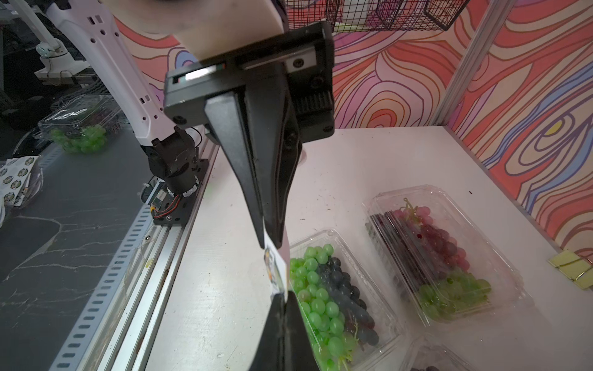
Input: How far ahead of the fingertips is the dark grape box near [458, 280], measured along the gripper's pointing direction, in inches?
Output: 6.6 in
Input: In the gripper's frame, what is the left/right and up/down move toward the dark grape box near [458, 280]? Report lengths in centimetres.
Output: Right: 26.5 cm; down: 17.9 cm
